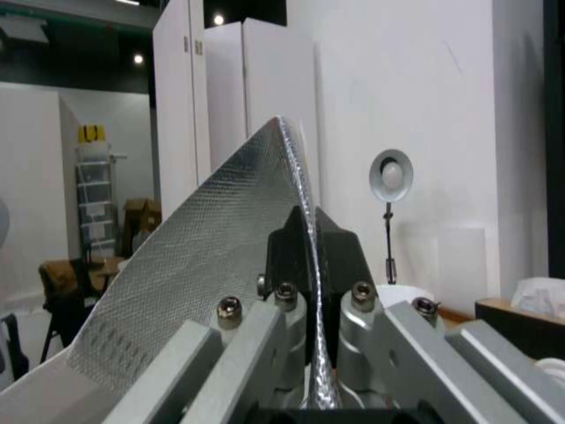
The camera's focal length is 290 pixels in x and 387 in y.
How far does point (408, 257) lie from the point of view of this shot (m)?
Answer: 1.116 metres
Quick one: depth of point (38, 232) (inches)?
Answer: 110.9 inches
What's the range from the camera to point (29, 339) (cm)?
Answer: 214.5 centimetres
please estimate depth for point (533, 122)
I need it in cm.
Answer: 88.9 centimetres
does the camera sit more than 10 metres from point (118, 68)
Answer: no
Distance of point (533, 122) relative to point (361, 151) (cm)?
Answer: 60.3 centimetres
